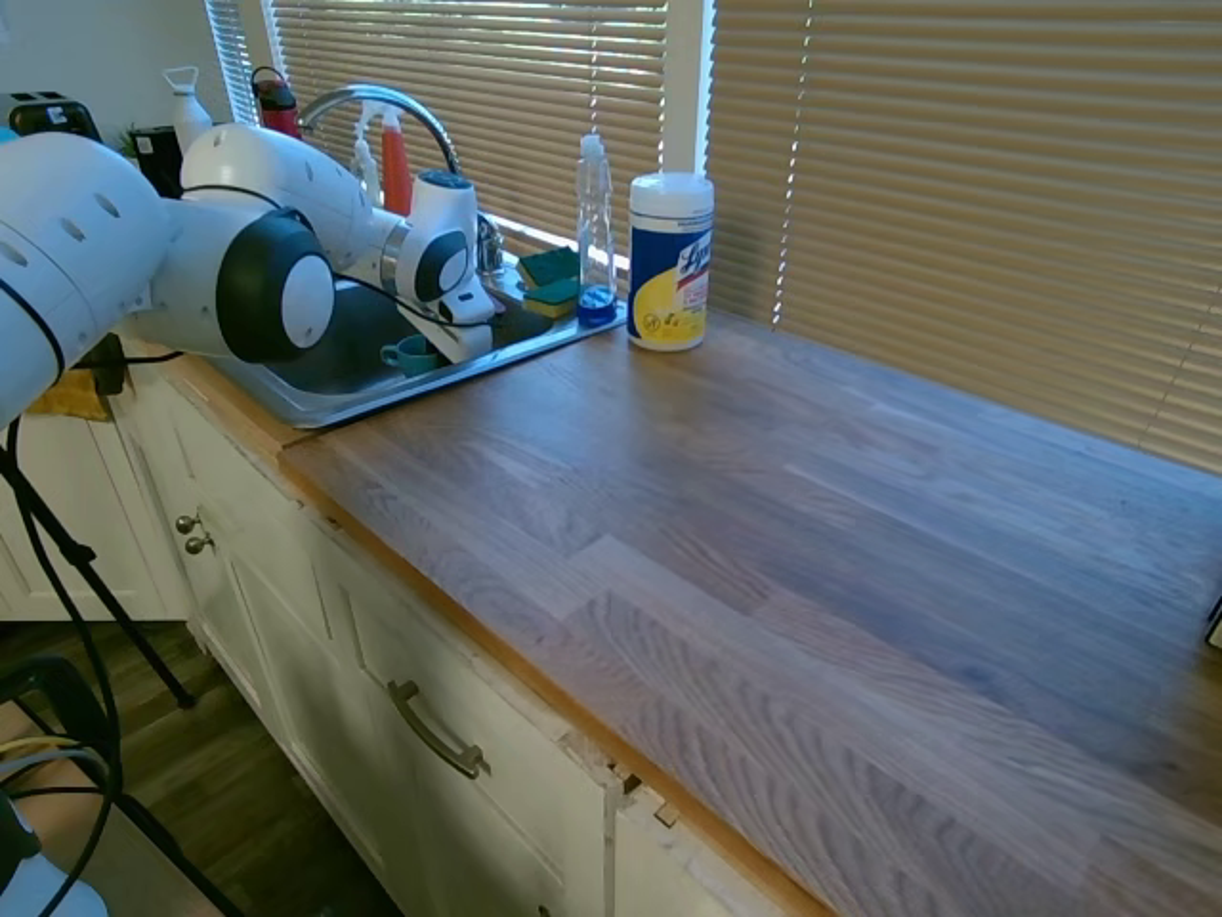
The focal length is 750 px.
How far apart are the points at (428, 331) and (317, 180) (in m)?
0.488
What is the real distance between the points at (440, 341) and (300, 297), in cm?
56.0
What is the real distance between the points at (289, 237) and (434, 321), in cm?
55.4
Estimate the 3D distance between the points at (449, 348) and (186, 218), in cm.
55.8
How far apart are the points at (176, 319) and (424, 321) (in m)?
0.589
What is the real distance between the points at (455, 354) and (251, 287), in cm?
56.0
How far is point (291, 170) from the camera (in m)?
0.581
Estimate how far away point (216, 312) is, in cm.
50.5
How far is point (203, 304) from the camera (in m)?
0.505
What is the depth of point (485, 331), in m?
1.029
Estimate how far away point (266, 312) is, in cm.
50.7
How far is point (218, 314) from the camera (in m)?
0.505
